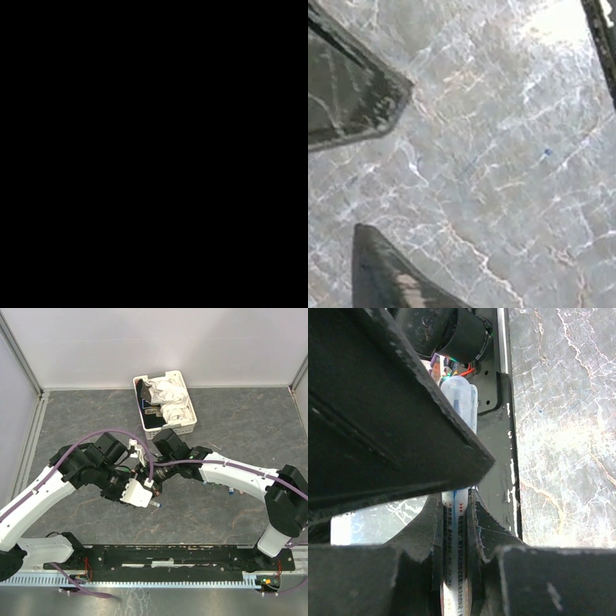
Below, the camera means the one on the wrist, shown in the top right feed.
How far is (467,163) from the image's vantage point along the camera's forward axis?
0.34 m

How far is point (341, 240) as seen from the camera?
35.6 cm

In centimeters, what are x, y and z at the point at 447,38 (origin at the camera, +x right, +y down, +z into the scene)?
(-0.8, -5.4, 32.2)

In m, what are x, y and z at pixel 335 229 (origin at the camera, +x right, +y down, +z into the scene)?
(-0.067, 0.040, 0.354)

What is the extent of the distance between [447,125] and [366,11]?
0.07 m

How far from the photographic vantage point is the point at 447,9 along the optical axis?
31.8 centimetres

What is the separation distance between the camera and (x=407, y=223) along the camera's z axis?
354mm

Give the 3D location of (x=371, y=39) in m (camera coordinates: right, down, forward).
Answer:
(-0.043, -0.054, 0.321)

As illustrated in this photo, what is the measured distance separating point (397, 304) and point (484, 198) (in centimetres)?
25.3

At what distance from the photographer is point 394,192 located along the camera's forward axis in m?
0.35

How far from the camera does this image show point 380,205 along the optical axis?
1.150ft

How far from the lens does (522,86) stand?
332 mm

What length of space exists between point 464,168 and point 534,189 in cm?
3.5

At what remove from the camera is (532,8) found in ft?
1.05

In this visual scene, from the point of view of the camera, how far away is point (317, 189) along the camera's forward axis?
1.135 feet
